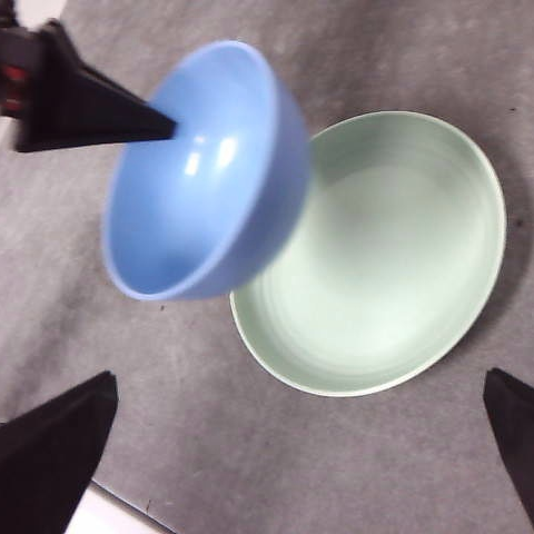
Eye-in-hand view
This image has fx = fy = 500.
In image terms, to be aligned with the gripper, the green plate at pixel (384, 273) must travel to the left.
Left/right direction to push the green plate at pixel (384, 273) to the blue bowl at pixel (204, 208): left.
